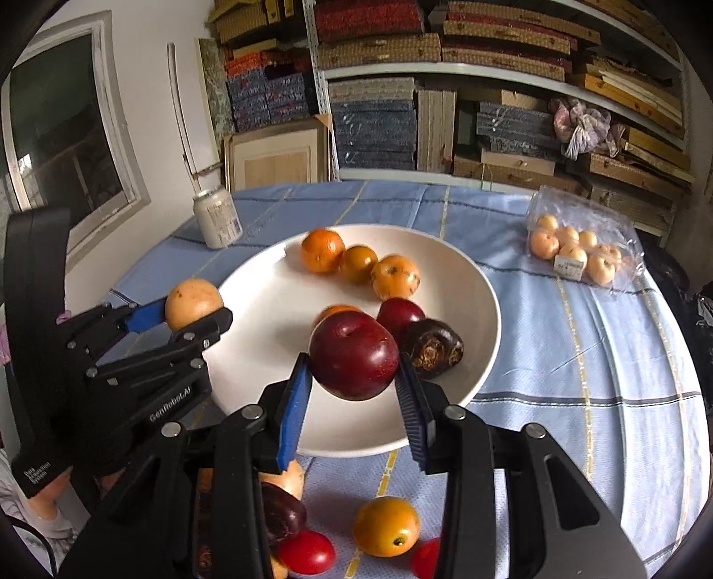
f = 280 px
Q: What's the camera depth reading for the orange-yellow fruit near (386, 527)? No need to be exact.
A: 98mm
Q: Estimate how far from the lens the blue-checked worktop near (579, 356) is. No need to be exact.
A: 183mm
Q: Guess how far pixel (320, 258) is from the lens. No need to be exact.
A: 275mm
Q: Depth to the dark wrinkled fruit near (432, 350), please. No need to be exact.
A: 175mm
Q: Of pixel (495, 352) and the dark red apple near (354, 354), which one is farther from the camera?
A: pixel (495, 352)
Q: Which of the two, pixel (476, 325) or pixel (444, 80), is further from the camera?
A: pixel (444, 80)
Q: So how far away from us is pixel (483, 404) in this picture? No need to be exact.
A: 174mm
